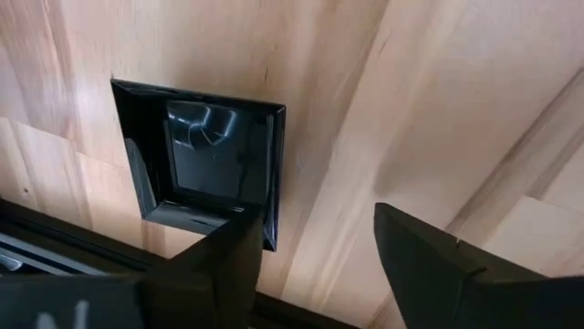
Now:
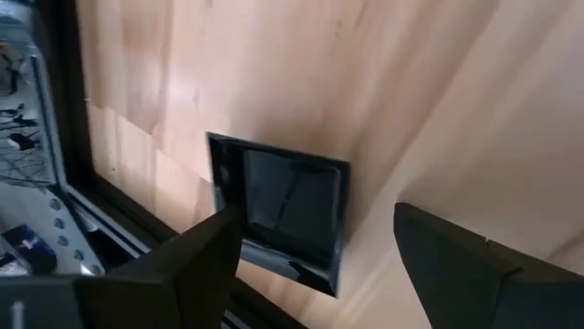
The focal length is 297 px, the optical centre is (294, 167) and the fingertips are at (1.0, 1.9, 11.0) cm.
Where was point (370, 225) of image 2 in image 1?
[331, 178]
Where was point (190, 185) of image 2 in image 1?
[125, 185]
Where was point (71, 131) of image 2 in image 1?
out of view
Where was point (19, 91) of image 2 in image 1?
out of view
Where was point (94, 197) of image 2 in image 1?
[7, 228]
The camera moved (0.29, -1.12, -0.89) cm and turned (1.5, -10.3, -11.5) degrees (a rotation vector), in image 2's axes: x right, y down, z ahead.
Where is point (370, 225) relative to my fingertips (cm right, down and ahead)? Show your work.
Same point in image 1: (331, 178)
Lens distortion: small
Corrected for the turn = (331, 178) rotated by (-1.5, 10.3, 11.5) degrees = (383, 199)
Disparity in y = 199 - 225 = -26 px
Pixels from centre = 199 - 167 = 32 px
Depth = (focal length * move down - pixels from centre * move ahead) / disparity = (297 * (-1.12) - 32 * (-0.89)) / (-26) = (-332.64 - (-28.48)) / (-26) = -304.16 / (-26) = 11.7 cm
Right of the camera = (x - centre x) * depth / focal length = (370 - 294) * 11.7 / 297 = 3.0 cm
Down from the camera = (y - centre y) * depth / focal length = (225 - 167) * 11.7 / 297 = 2.3 cm
Offset = (right, down, depth) - fingertips = (3.0, 2.3, 11.7) - (1.0, 1.9, 11.0) = (2.0, 0.4, 0.7) cm
Would closing now pinch that exact spot? maybe
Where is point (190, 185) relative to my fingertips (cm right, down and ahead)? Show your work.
Same point in image 1: (125, 185)
Lens distortion: small
Corrected for the turn = (125, 185) rotated by (-1.5, 10.3, 11.5) degrees = (188, 165)
Disparity in y = 165 - 185 = -20 px
Pixels from centre = 165 - 167 = -2 px
Depth = (focal length * move down - pixels from centre * move ahead) / disparity = (297 * (-1.12) - (-2) * (-0.89)) / (-20) = (-332.64 - 1.78) / (-20) = -334.42 / (-20) = 16.7 cm
Right of the camera = (x - centre x) * depth / focal length = (190 - 294) * 16.7 / 297 = -5.8 cm
Down from the camera = (y - centre y) * depth / focal length = (185 - 167) * 16.7 / 297 = 1.0 cm
Offset = (right, down, depth) - fingertips = (-5.8, 1.0, 16.7) - (1.0, 1.9, 11.0) = (-6.8, -0.9, 5.7) cm
Would closing now pinch that exact spot? no
